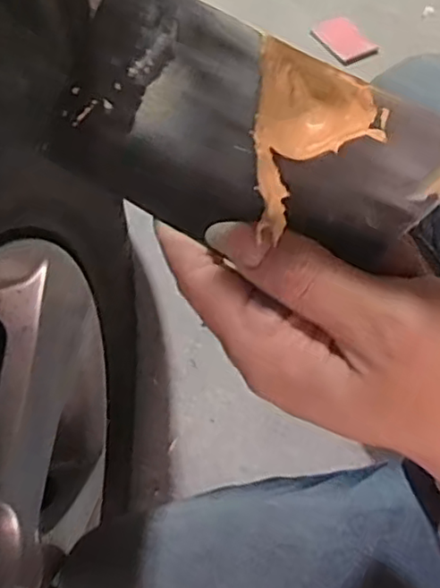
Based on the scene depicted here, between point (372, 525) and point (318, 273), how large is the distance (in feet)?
0.765

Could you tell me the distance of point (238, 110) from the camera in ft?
0.708

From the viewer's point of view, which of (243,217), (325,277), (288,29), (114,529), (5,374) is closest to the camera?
(325,277)

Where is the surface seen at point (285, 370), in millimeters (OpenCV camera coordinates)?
(20, 23, 194)

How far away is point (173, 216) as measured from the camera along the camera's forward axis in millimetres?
229

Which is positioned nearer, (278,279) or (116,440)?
(278,279)

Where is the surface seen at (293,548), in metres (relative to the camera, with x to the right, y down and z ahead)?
(0.041, 0.140, 0.360)

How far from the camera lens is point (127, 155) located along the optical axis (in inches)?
9.10

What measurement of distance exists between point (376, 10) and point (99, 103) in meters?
1.007

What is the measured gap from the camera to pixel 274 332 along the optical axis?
200 mm

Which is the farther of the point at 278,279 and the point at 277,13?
the point at 277,13

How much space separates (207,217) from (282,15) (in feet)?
3.178

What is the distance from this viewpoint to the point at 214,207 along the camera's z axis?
0.729ft

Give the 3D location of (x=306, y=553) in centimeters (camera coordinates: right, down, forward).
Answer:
(4.7, 14.2, 35.6)

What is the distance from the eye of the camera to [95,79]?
230mm

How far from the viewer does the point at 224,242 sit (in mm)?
218

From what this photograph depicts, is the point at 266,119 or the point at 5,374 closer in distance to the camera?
the point at 266,119

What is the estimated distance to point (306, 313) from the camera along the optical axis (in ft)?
0.650

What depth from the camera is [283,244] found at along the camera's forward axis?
20.4 centimetres

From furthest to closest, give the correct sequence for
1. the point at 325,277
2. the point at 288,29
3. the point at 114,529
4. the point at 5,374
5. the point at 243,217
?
the point at 288,29 > the point at 114,529 > the point at 5,374 > the point at 243,217 > the point at 325,277

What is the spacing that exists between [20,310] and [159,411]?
0.368m

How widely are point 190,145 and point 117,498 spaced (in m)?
0.325

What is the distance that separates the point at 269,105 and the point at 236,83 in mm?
20
